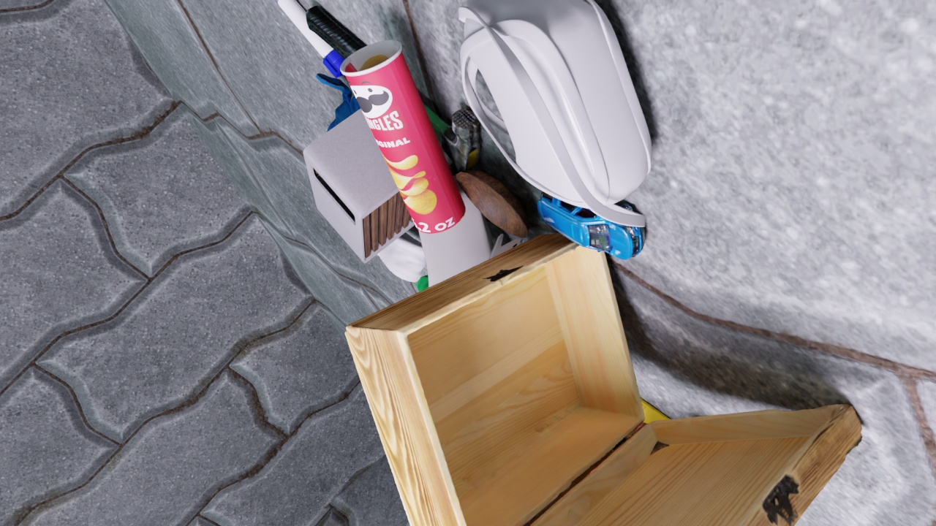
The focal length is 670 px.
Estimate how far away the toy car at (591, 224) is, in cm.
66.1
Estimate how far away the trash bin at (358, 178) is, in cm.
96.2
